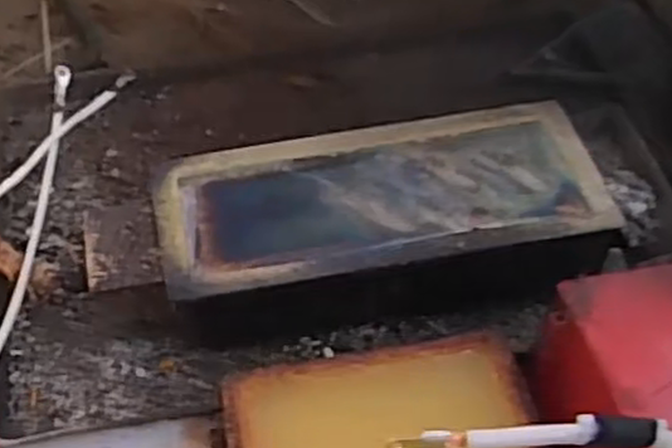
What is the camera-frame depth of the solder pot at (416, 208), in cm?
69.7
